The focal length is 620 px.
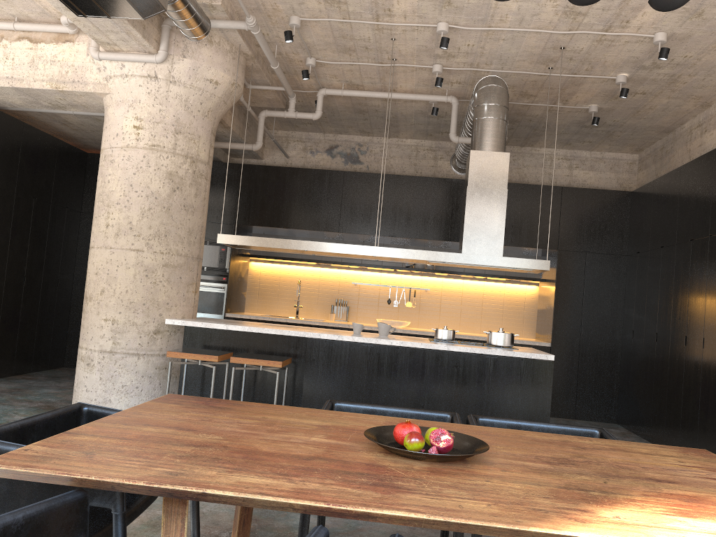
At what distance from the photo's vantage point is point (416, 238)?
831 cm

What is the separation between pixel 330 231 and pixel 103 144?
3.27 metres

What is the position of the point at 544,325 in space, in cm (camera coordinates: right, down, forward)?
(258, 79, 857)

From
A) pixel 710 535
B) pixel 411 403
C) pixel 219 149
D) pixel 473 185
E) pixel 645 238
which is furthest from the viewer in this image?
pixel 219 149

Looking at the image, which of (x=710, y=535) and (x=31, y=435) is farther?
(x=31, y=435)

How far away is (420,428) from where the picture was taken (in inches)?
93.2

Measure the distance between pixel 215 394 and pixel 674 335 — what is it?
473 centimetres

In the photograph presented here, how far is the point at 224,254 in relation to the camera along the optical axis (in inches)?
335

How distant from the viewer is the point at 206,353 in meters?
5.39

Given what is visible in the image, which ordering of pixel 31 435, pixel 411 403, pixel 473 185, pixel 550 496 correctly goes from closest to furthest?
pixel 550 496 → pixel 31 435 → pixel 411 403 → pixel 473 185

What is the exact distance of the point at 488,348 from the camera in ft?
18.1

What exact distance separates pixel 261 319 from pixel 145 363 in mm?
2797

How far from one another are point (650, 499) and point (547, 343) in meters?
6.50

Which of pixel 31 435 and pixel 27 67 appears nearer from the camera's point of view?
pixel 31 435

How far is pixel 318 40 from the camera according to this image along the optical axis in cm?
611

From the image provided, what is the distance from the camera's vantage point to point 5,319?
23.8 ft

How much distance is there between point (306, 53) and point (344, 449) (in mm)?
5253

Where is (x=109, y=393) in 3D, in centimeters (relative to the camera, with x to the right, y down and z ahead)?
(-226, 114, 564)

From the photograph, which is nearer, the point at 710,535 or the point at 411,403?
the point at 710,535

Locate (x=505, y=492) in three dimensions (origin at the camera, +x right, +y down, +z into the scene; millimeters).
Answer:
(417, 636, 1759)

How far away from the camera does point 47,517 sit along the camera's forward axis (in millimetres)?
1486

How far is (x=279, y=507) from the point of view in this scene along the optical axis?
5.06ft

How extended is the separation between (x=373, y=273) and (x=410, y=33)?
4220mm
